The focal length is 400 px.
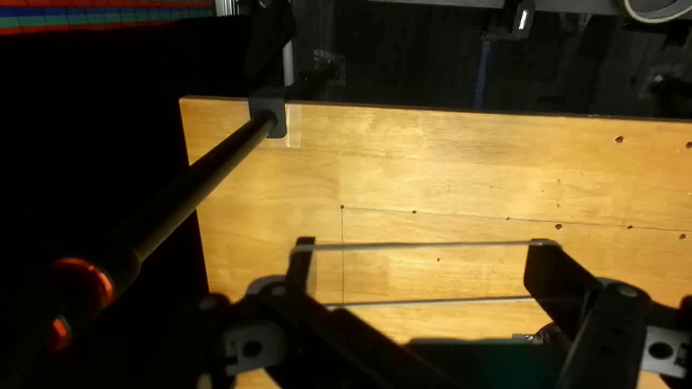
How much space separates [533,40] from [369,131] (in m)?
1.01

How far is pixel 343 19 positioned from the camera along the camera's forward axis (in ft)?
4.26

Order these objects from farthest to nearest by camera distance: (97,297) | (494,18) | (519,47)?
1. (519,47)
2. (494,18)
3. (97,297)

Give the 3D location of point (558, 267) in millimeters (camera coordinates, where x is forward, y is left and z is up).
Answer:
(138, -73, -25)

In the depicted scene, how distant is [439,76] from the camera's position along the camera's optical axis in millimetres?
1338

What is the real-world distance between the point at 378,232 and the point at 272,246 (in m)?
0.17

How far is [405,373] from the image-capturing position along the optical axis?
0.07m

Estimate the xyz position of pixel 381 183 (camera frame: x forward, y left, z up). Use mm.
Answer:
(552, -48, 17)

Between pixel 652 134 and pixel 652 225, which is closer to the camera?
pixel 652 134

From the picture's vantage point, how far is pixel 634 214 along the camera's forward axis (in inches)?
20.67

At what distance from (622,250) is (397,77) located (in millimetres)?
965

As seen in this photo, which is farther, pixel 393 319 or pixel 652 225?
pixel 393 319

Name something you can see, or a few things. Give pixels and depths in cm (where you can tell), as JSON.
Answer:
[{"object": "black pole", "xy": [206, 175], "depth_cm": 33.9}, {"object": "thin pale rubber band", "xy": [430, 245]}]

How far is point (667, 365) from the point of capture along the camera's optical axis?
112 mm

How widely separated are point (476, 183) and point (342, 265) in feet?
0.77

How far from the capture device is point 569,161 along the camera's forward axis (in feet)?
1.67

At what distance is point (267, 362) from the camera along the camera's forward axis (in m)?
0.12

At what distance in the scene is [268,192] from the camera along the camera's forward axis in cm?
58.1
